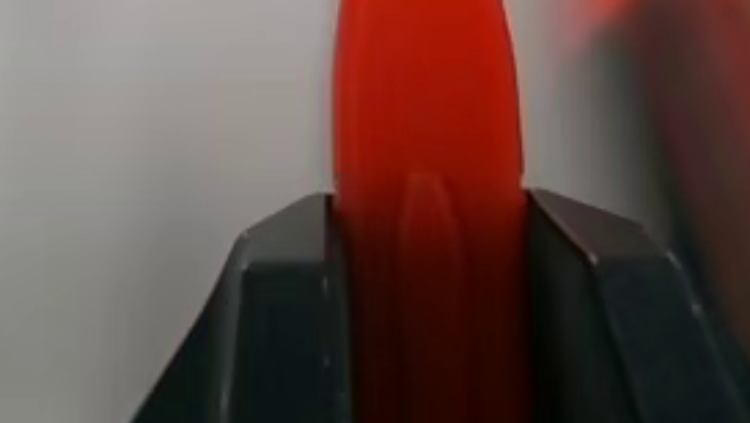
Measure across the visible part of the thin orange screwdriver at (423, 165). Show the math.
True size ≈ 1.5 cm
Endpoints: (334, 169), (524, 161)
Size in the image = √((524 - 334)² + (169 - 161)²) = 190 px
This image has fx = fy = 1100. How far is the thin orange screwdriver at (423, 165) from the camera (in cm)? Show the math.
Depth = focal length · true size / size in the image = 1100 · 1.5 / 190 = 8.7 cm
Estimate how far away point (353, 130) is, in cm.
8.9
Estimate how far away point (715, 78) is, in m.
0.145
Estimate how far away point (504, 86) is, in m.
0.090
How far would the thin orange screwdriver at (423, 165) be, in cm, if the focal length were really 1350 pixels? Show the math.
Depth = focal length · true size / size in the image = 1350 · 1.5 / 190 = 10.7 cm
